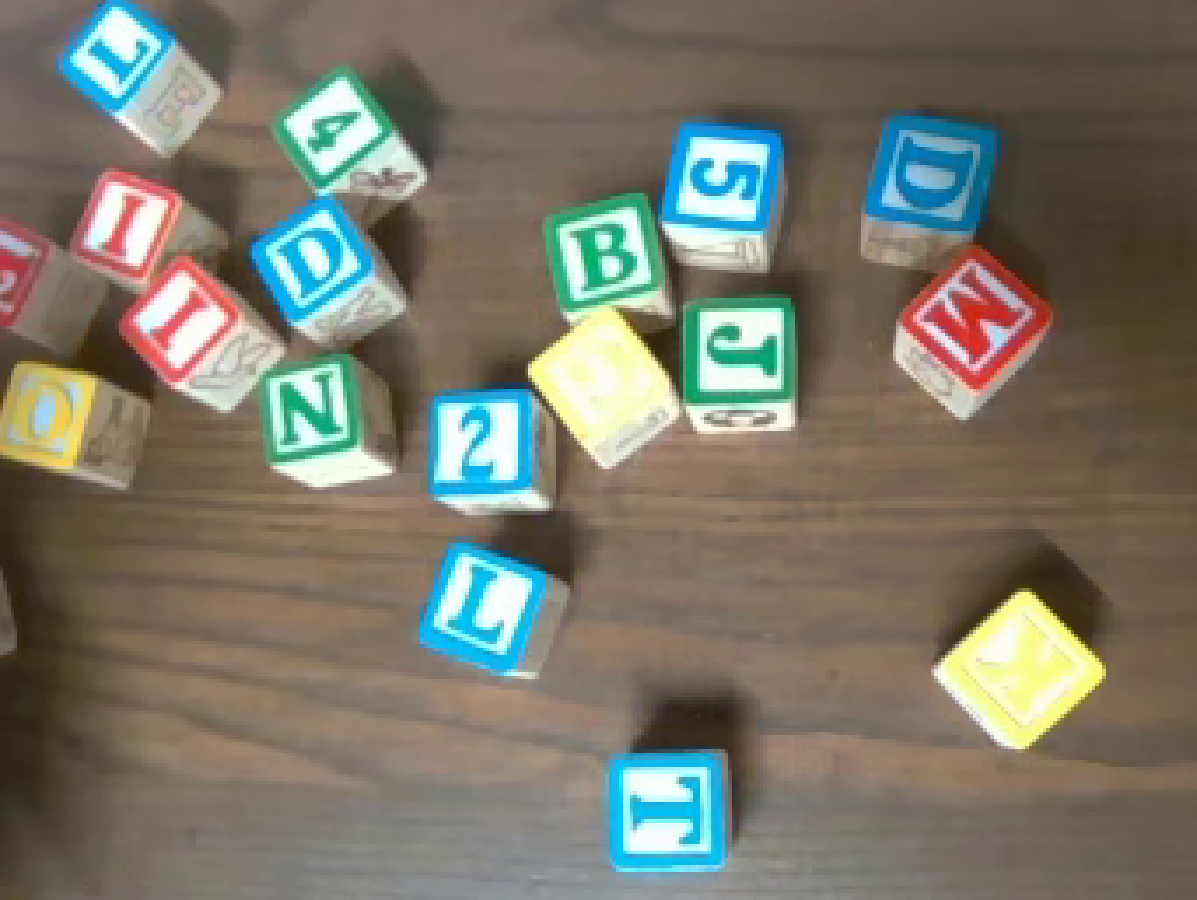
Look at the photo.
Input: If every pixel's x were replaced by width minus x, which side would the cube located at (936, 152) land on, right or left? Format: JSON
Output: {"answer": "left"}
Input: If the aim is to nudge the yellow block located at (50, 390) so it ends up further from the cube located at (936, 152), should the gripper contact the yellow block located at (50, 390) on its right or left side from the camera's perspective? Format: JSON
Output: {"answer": "right"}
